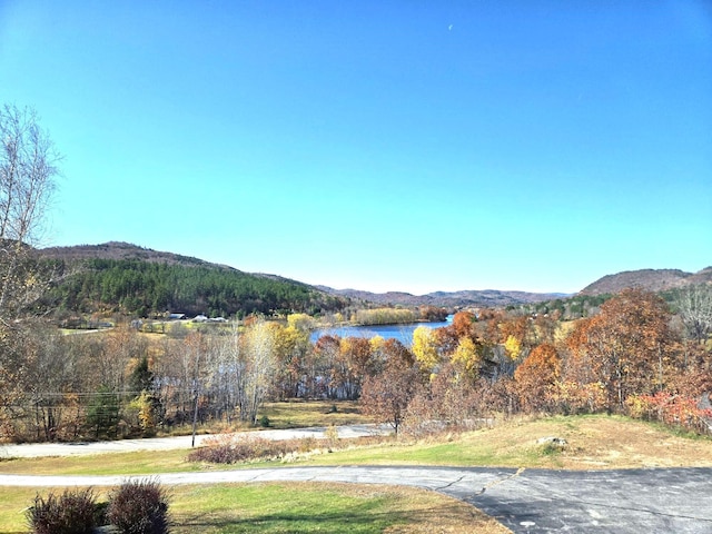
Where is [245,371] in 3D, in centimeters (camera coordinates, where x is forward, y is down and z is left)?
(5422, 1301, 1385)

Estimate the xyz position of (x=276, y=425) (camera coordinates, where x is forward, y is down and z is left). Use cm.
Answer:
(4778, 1748, 877)

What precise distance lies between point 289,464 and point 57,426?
110ft

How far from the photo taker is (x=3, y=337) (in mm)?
11305

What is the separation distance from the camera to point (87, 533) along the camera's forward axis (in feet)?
26.0

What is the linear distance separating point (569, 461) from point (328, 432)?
77.5ft

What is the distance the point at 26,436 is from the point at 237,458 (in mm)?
27302

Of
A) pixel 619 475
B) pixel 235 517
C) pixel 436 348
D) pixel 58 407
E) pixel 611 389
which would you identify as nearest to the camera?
pixel 235 517

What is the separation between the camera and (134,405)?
42.9 m

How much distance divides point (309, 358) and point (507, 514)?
2478 inches

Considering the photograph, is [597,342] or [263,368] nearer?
[597,342]

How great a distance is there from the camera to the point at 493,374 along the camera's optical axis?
64875mm

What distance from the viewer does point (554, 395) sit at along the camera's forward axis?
2812cm

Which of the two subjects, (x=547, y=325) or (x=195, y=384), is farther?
(x=547, y=325)

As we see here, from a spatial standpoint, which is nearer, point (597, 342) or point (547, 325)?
point (597, 342)

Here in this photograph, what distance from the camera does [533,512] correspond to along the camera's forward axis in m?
9.62

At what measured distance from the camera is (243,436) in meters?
34.2

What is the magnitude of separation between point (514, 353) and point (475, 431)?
4822cm

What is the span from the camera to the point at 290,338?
71812 millimetres

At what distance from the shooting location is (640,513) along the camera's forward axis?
9.52 m

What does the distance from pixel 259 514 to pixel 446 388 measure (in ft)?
88.0

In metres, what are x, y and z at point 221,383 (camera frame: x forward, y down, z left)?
(52.00, 13.95, 16.09)

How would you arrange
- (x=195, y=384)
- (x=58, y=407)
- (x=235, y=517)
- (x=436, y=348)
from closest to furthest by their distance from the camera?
1. (x=235, y=517)
2. (x=58, y=407)
3. (x=195, y=384)
4. (x=436, y=348)
